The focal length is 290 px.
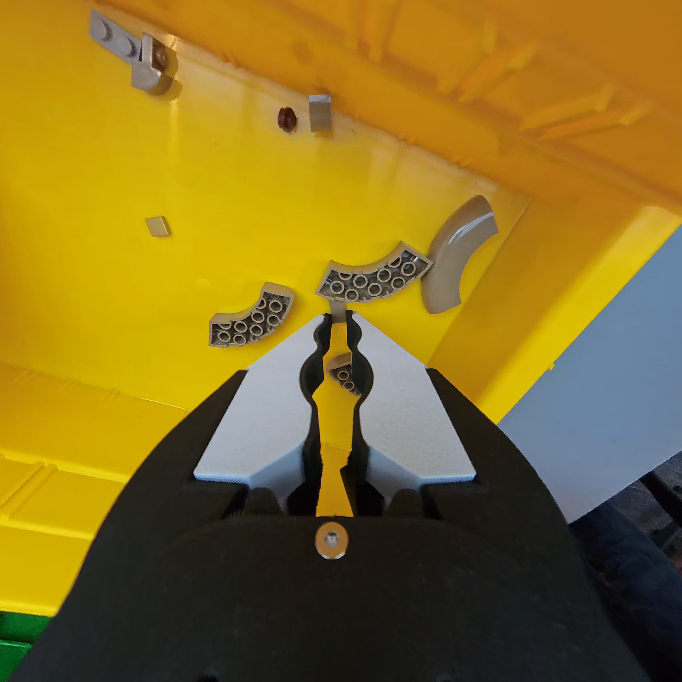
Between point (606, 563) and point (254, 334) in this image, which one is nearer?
point (254, 334)

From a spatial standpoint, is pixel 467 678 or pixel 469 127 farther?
pixel 469 127

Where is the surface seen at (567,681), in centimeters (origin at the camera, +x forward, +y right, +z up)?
(3.7, 2.9, -4.4)

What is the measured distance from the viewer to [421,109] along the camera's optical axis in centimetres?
8.3

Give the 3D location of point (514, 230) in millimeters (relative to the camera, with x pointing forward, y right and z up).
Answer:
(130, 79, 50)

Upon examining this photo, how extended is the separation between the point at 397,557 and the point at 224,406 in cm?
5.8

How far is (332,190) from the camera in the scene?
12.3 cm

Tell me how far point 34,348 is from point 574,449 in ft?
1.189

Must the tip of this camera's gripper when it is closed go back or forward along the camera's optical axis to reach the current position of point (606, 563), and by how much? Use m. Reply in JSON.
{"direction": "forward", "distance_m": 0.528}

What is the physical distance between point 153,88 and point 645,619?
3.521 feet

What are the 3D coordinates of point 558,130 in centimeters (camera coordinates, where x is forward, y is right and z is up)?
(6.7, 5.1, 5.0)

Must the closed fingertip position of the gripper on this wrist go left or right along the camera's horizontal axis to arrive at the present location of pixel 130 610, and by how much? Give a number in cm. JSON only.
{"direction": "left", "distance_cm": 3.1}

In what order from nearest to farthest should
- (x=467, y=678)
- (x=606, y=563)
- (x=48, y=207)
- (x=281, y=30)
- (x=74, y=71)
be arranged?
1. (x=467, y=678)
2. (x=281, y=30)
3. (x=74, y=71)
4. (x=48, y=207)
5. (x=606, y=563)

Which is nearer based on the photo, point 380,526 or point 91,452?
point 380,526

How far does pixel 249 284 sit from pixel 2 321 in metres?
0.142

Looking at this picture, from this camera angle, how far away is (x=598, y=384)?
0.180 m

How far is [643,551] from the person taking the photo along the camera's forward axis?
2.148 feet

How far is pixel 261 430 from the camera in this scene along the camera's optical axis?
0.246 feet

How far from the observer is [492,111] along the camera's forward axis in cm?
7.0

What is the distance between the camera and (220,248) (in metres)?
0.137

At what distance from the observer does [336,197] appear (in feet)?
0.409

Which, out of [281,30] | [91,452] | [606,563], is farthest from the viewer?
[606,563]

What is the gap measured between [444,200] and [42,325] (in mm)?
221

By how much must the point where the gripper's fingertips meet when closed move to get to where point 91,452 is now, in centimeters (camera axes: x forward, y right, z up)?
(0.1, -13.3, -7.4)

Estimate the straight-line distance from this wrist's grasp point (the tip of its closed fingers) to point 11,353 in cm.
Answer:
19.6

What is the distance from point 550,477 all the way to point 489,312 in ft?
0.610

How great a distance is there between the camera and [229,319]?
0.487 feet
